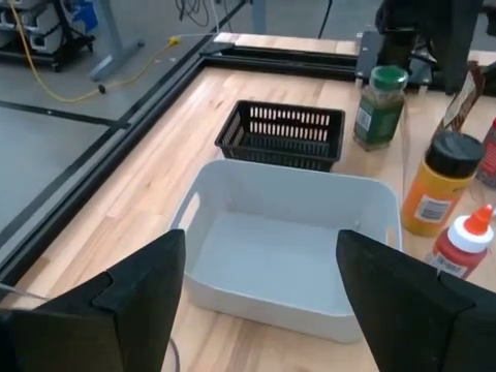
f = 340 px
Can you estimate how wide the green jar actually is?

5.4cm.

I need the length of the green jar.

11.2cm.

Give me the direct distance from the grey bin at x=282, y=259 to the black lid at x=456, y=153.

19.3cm.

